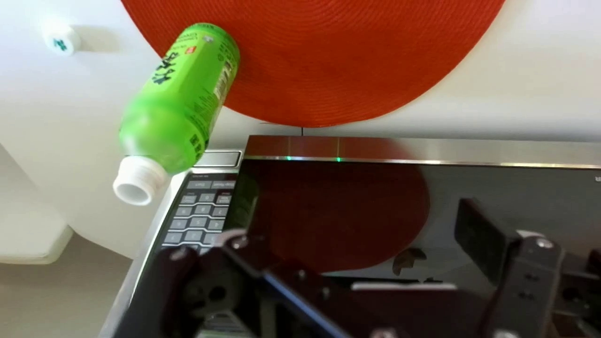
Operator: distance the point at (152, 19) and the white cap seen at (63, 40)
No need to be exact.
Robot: 112 mm
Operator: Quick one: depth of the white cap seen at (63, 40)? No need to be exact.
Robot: 383 mm
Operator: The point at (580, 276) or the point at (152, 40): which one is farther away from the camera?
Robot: The point at (152, 40)
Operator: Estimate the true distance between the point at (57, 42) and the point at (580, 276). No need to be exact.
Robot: 487 mm
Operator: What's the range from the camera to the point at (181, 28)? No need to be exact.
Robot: 369 mm
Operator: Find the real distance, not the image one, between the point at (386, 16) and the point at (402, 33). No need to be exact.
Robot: 25 mm
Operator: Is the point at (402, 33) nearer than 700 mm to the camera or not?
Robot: Yep
